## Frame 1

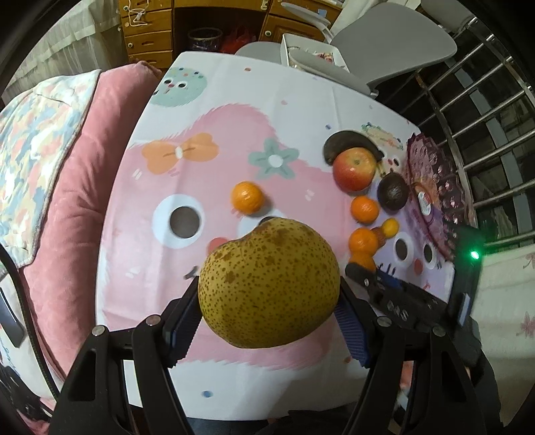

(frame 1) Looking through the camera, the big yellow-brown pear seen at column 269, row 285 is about 7.3 cm away.
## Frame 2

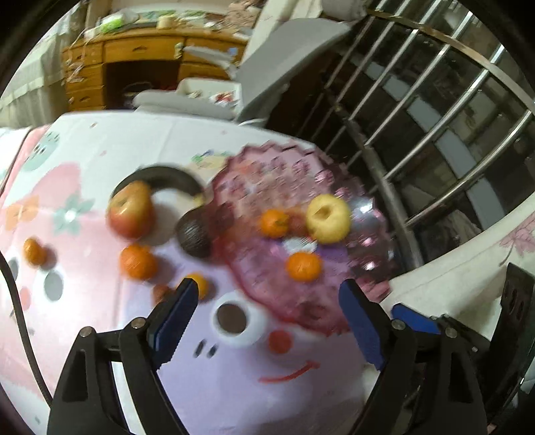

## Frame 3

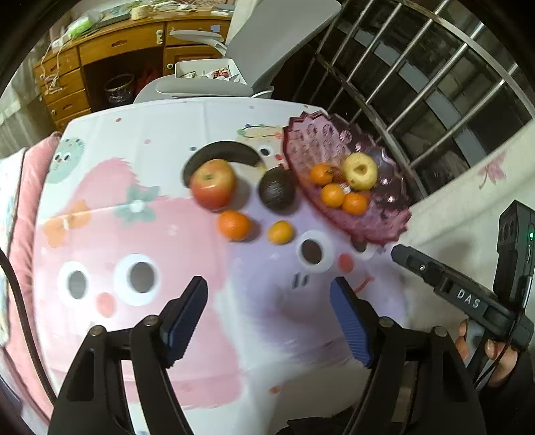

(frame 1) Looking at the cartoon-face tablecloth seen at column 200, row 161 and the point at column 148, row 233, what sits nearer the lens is the point at column 148, row 233.
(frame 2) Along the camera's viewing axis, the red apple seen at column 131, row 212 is 18.3 cm out.
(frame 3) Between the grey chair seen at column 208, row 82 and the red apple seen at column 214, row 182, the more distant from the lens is the grey chair.
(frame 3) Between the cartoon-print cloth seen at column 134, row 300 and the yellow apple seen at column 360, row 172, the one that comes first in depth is the cartoon-print cloth.
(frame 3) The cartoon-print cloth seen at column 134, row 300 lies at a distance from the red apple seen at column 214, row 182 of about 18.4 cm.
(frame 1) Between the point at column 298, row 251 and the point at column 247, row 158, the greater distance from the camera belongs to the point at column 247, row 158.
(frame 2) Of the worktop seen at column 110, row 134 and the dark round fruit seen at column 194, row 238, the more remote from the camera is the worktop.
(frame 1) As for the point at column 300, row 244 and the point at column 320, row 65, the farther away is the point at column 320, row 65.
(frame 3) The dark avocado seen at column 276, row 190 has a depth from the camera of 27.2 cm.
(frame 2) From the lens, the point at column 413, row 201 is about 34.2 cm away.
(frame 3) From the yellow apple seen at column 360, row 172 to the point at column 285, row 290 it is 24.8 cm.
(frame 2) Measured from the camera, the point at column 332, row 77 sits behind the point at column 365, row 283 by 31.5 cm.
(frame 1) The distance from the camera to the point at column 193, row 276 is 23.1 cm.
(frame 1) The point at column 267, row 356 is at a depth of 23.0 cm.
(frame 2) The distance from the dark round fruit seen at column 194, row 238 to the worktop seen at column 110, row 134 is 30.0 cm.
